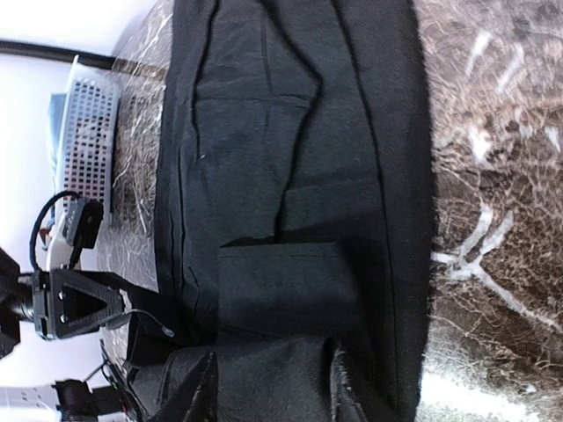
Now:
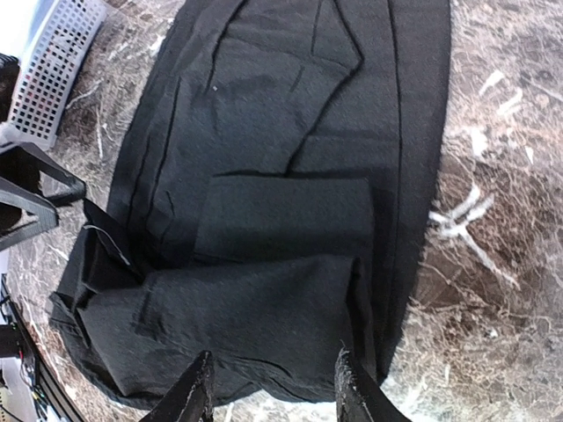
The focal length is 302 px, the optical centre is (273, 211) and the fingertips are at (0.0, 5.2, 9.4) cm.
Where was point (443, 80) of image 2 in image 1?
[414, 74]
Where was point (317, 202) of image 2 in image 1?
[303, 268]
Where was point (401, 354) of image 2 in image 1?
[423, 414]
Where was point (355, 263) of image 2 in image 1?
[328, 343]
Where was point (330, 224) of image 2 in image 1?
[318, 290]
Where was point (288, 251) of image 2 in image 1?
[288, 320]
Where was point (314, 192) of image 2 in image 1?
[297, 257]
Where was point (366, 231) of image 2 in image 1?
[351, 296]
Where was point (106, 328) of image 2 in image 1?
[148, 399]
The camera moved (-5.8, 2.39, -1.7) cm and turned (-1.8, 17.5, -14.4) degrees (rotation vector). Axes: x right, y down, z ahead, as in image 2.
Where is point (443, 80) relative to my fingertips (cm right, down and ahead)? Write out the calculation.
Same point in image 1: (414, 74)
Lens distortion: too large to triangulate
Estimated depth ~ 14.0 cm
Right of the camera ~ 9.6 cm
Down from the camera ~ -7.4 cm
Offset = (right, down, depth) - fingertips = (9.6, -7.4, 14.0) - (0.0, 5.2, 9.4) = (9.6, -12.6, 4.6) cm
Between the fingers? no
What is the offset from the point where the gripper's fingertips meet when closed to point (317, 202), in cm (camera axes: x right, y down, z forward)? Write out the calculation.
Same point in image 1: (303, 268)
Lens distortion: small
With the camera's turn undone = (303, 268) rotated by (1.8, -17.5, 14.4) degrees = (196, 253)
Disparity in x = 196 - 317 = -121 px
Pixels from centre = 196 - 273 = -77 px
Depth = (focal length * move right - pixels from centre * move ahead) / disparity = (302 * (-5.8) - (-77) * (-1.7)) / (-121) = (-1751.6 - 130.9) / (-121) = -1882.5 / (-121) = 15.6 cm
Right of the camera = (x - centre x) * depth / focal length = (317 - 273) * 15.6 / 302 = 2.3 cm
Down from the camera = (y - centre y) * depth / focal length = (202 - 211) * 15.6 / 302 = -0.5 cm
Offset = (right, down, depth) - fingertips = (2.3, -0.5, 15.6) - (0.0, 5.2, 9.4) = (2.3, -5.7, 6.2) cm
Between the fingers? no
